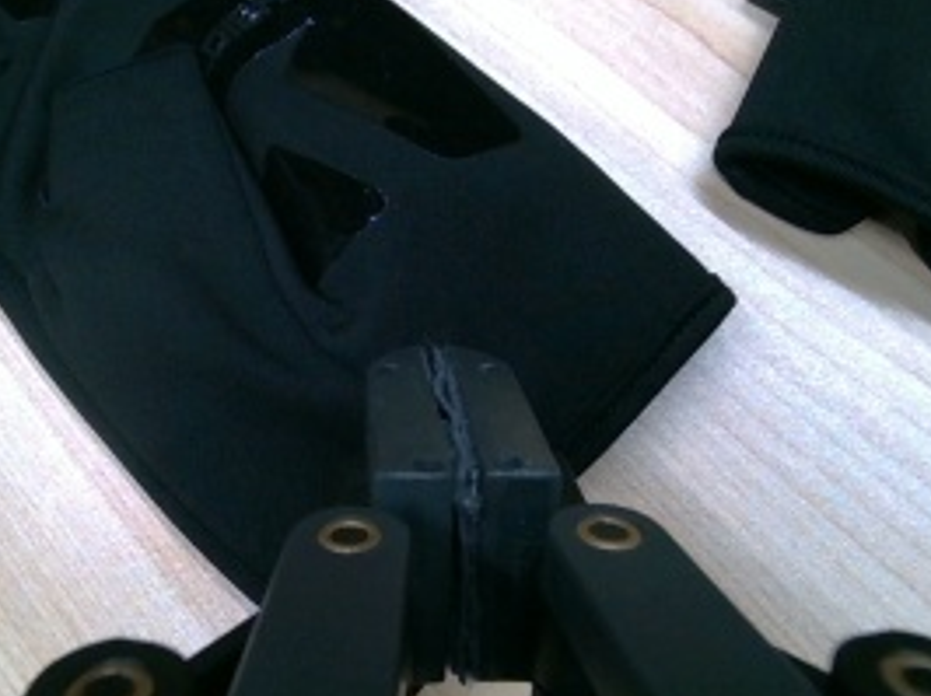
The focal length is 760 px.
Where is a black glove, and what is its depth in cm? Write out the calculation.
Pixel: (243, 194)
Endpoints: (70, 398), (418, 28)
Span in the image = √((418 - 70)² + (398 - 28)²) = 508 px
Real span ≈ 9.9 cm
Distance = focal length · real span / span in the image = 760 · 9.9 / 508 = 14.8 cm
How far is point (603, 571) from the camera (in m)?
0.064
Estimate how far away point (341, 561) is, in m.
0.066
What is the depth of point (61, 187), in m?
0.154
